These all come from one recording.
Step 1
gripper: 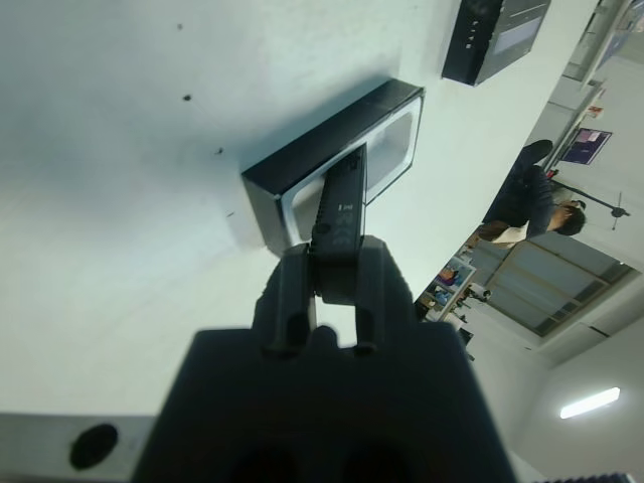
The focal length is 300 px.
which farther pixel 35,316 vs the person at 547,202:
person at 547,202
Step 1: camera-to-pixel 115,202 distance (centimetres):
9
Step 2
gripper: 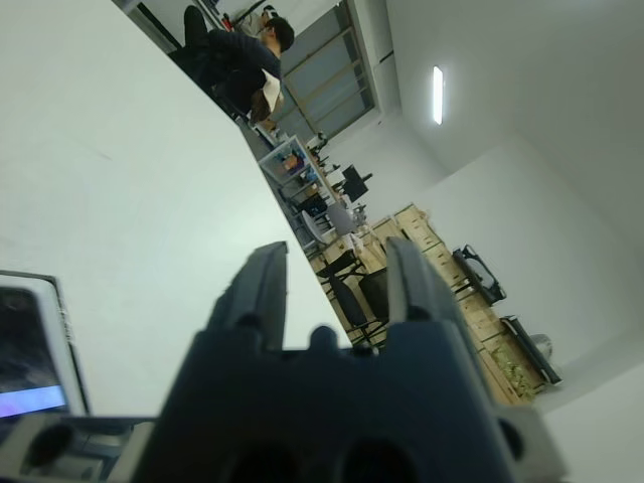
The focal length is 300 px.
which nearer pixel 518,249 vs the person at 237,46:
person at 237,46
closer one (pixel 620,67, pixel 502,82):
pixel 620,67
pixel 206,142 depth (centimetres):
55
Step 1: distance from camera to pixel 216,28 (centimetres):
9
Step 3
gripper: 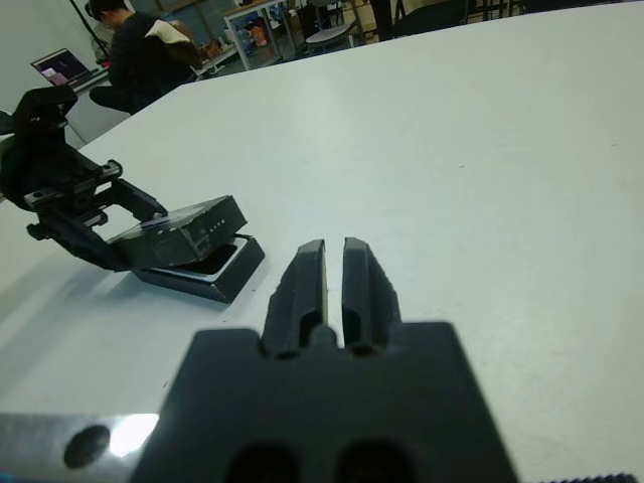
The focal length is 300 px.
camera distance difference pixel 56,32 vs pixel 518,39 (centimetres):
225
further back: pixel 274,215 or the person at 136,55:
person at 136,55
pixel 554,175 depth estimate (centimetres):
21
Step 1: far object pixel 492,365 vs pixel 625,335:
pixel 492,365
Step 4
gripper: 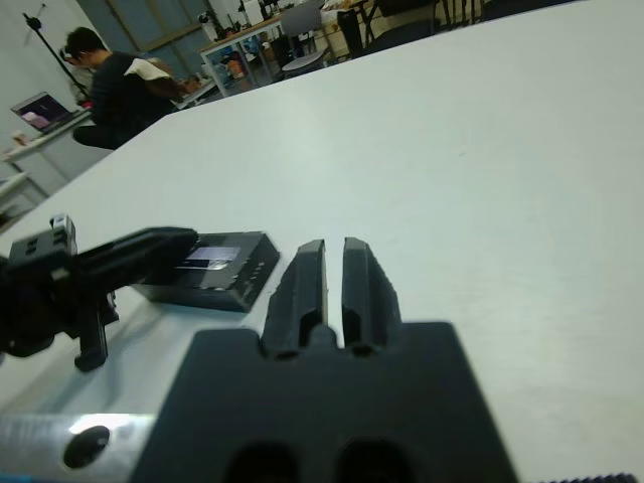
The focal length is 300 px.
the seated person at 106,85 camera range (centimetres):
185
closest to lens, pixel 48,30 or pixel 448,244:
pixel 448,244
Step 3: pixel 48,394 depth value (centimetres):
20
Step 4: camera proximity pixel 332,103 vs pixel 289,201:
pixel 289,201
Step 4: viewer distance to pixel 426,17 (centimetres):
211
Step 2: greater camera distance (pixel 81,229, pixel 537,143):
pixel 537,143
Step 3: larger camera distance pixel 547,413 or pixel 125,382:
pixel 125,382
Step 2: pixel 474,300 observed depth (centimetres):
288
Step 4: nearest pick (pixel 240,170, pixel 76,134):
pixel 240,170
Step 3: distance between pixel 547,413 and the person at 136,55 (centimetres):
259
